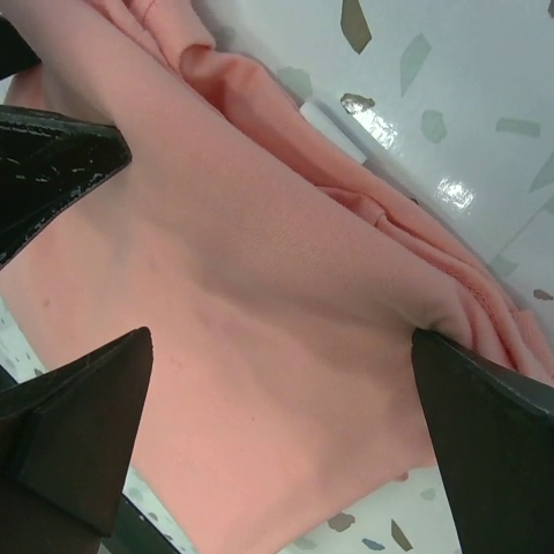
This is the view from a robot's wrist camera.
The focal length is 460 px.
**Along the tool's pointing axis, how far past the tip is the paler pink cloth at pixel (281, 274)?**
0.9cm.

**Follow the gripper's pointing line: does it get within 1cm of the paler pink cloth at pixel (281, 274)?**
No.

